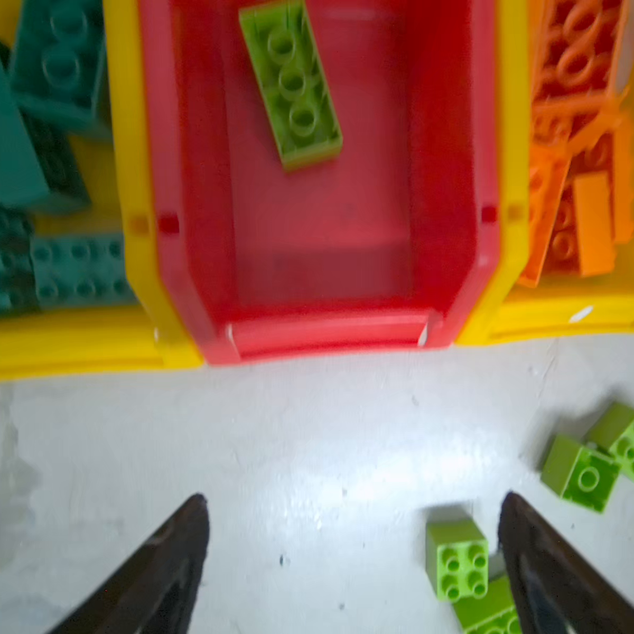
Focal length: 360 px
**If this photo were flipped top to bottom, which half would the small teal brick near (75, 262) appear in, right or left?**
left

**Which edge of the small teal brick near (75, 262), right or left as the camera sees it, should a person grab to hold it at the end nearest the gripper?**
right

